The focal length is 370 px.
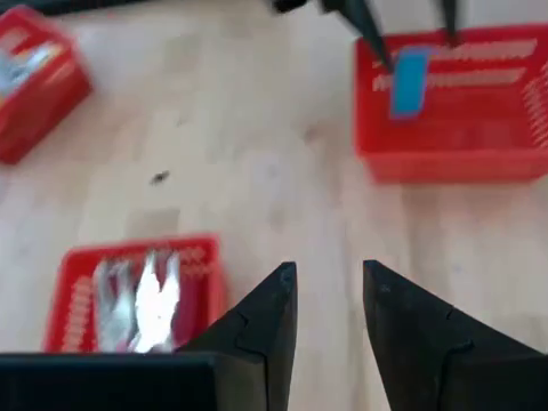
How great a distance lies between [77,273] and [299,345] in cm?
16.3

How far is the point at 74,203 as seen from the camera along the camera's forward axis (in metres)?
0.354

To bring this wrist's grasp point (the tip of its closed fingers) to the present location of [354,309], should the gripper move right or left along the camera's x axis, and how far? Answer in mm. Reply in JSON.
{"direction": "right", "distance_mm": 42}

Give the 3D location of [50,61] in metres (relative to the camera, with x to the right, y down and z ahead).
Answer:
(-0.211, -0.137, 0.360)

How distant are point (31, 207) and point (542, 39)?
46.2 centimetres

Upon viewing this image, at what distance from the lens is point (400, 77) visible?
29.0 cm

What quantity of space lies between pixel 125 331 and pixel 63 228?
16.9 centimetres

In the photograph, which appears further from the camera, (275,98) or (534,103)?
(275,98)

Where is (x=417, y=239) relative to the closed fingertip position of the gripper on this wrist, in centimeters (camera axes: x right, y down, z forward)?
(9.3, 0.5, 16.5)

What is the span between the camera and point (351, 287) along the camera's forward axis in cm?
26.9

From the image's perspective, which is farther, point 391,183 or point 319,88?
point 319,88

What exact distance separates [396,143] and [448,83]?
2.72 inches

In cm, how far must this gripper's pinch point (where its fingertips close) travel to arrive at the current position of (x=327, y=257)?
17.7

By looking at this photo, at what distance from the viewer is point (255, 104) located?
0.359 meters

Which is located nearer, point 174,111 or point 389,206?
point 389,206

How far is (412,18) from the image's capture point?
1.196ft

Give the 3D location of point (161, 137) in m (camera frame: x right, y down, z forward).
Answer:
(-0.109, -0.066, 0.366)

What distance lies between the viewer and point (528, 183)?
272 mm

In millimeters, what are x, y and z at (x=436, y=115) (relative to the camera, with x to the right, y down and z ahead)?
(140, -77, 312)

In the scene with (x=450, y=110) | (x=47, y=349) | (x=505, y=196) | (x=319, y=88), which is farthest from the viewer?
(x=319, y=88)

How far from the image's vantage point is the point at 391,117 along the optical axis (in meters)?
0.317

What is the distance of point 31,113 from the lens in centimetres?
37.4

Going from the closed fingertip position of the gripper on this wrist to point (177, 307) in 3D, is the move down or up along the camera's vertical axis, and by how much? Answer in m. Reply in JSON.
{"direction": "down", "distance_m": 0.045}

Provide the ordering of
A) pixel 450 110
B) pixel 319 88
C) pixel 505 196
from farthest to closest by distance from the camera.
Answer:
1. pixel 319 88
2. pixel 450 110
3. pixel 505 196

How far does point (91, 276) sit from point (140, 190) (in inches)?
4.00

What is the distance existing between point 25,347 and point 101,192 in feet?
0.464

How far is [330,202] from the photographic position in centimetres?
30.0
